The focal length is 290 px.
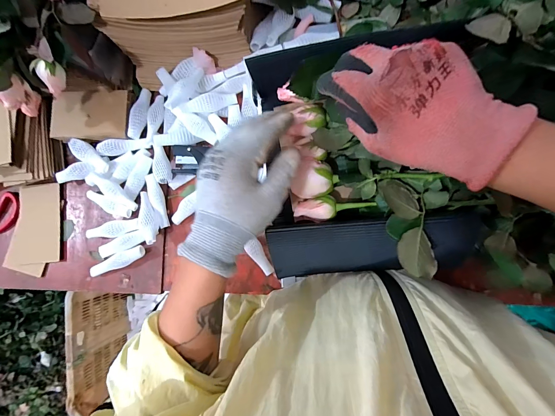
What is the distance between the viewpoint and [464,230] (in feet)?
1.000

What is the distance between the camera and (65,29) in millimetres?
388

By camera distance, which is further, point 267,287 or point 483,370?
point 267,287

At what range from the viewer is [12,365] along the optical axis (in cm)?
139.0

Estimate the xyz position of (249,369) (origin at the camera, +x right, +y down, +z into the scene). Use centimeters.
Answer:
(-2.0, 11.7, 20.9)

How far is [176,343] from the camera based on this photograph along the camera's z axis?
0.248 m

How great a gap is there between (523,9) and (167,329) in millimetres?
648

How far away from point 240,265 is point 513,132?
382mm

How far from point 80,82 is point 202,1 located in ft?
0.749

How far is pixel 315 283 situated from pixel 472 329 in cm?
17.3

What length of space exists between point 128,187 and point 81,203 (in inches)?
4.29

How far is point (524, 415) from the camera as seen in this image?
149 millimetres

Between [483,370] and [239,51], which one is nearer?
[483,370]

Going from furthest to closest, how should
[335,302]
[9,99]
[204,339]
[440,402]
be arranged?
[9,99]
[335,302]
[204,339]
[440,402]

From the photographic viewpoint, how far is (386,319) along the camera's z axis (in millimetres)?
233

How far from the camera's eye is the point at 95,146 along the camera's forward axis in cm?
50.5

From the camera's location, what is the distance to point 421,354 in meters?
0.205

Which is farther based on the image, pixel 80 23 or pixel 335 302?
pixel 80 23

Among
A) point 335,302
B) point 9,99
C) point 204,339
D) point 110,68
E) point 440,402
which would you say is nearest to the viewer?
point 440,402

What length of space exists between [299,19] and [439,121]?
1.345 ft

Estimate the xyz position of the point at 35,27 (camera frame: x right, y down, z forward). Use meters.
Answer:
(-0.312, -0.232, 0.374)

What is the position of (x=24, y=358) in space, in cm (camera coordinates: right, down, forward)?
(-119.1, 71.3, 136.6)

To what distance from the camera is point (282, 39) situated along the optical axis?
489 millimetres
